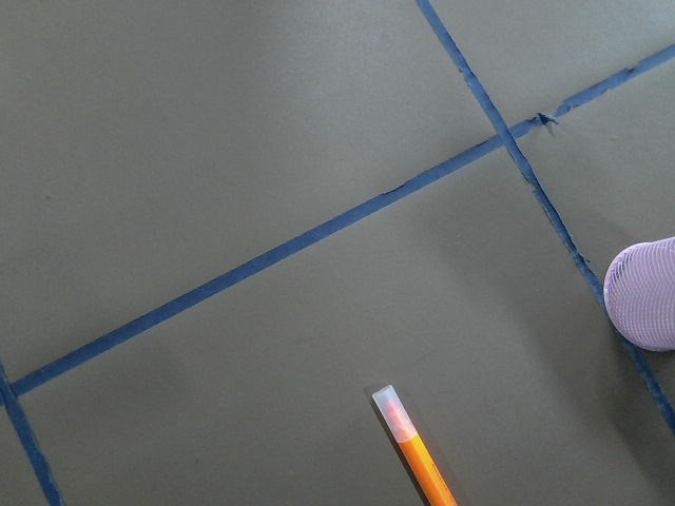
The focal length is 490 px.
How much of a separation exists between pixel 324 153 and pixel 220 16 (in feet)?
0.44

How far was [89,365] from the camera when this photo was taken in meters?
0.33

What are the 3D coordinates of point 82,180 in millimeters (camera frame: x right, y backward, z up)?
(-181, -348, 53)

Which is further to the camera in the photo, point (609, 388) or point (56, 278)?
point (609, 388)

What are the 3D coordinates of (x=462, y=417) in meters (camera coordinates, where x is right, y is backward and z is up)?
(0.088, -0.346, -0.114)

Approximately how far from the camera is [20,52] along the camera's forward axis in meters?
0.36

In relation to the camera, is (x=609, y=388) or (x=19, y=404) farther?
(x=609, y=388)

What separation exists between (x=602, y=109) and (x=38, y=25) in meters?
0.44

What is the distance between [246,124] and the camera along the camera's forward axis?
36.6 cm

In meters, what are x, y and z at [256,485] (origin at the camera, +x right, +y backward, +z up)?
(-0.054, -0.327, -0.153)

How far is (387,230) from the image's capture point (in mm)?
363

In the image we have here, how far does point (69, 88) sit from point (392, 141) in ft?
0.79

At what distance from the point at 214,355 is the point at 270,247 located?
0.278ft

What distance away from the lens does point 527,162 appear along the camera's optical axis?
38.1cm

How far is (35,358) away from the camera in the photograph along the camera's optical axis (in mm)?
327

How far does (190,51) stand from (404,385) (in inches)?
11.57

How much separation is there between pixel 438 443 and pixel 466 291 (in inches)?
4.29

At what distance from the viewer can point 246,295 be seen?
346mm

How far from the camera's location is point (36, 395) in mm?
324

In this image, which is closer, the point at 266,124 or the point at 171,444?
the point at 171,444

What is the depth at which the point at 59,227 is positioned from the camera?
34.2cm
